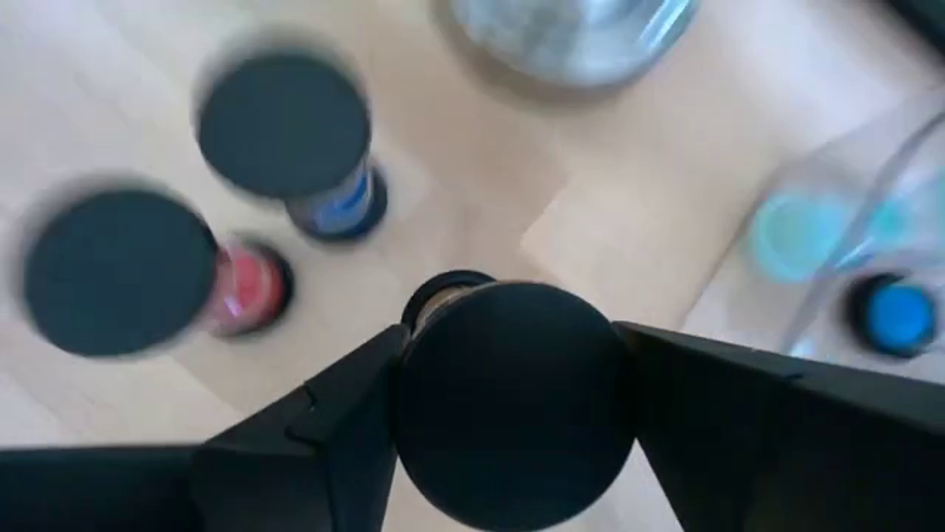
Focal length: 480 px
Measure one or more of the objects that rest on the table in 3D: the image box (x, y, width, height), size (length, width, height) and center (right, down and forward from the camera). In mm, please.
- blue spool with black top: [846, 273, 92, 86]; [40, 36, 21]; [210, 25, 245] mm

